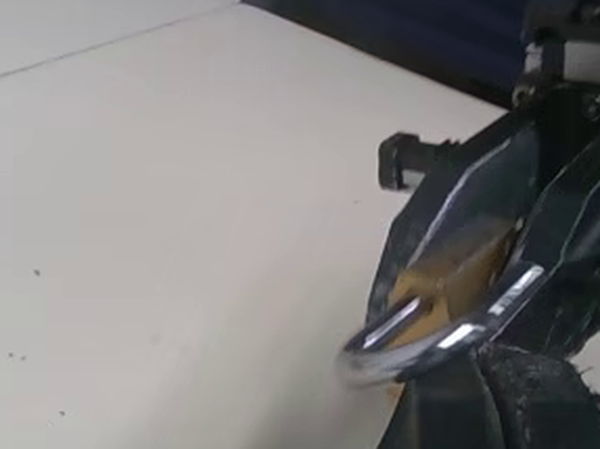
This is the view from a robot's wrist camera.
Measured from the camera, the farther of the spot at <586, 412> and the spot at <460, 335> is the spot at <460, 335>.
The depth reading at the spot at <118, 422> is 23.0 cm.
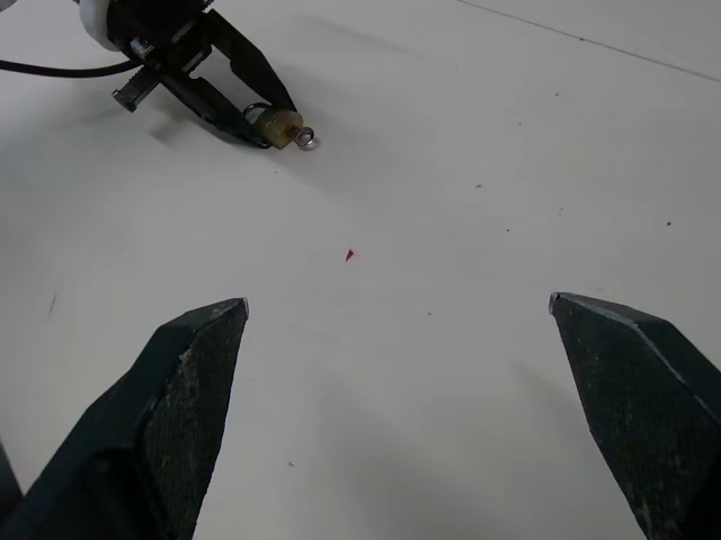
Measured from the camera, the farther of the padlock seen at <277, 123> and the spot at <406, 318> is the padlock seen at <277, 123>.
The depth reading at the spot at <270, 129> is 26.1 cm.
